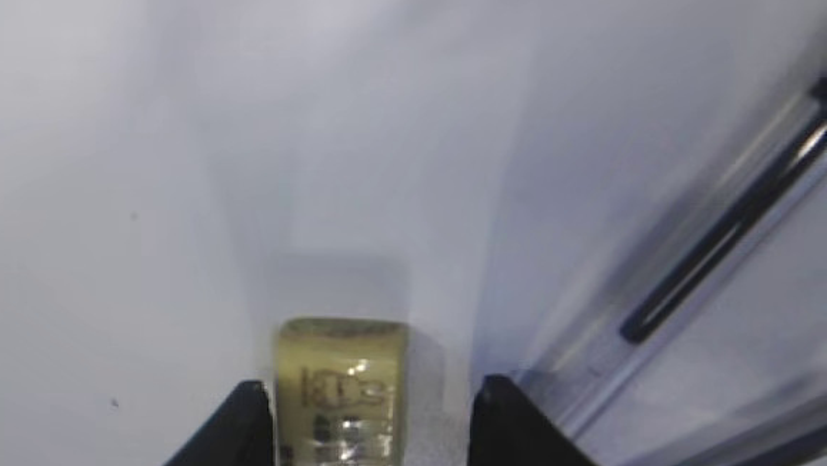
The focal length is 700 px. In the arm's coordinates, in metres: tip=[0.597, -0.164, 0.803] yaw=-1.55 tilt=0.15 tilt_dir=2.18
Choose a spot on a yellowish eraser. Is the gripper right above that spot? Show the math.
Yellowish eraser: pixel (339, 412)
Where the gripper would land: (366, 398)
Offset right in the image ≈ -0.004 m
Offset up in the image ≈ 0.000 m
Image right, in the arm's axes = (cos(yaw), sin(yaw)) = (cos(-1.55), sin(-1.55)) = (0.021, -1.000)
Image up, in the arm's axes = (-sin(yaw), cos(yaw)) = (1.000, 0.021)
Move = offset right * image right + offset up * image up = -0.004 * (0.021, -1.000) + 0.000 * (1.000, 0.021) = (0.000, 0.004) m
Target = tip + move = (0.597, -0.164) + (0.000, 0.004) = (0.597, -0.160) m
Distance to move = sqrt(0.000^2 + 0.004^2) = 0.004 m
Lined up (within 0.02 m)? 0.004 < 0.02, so yes
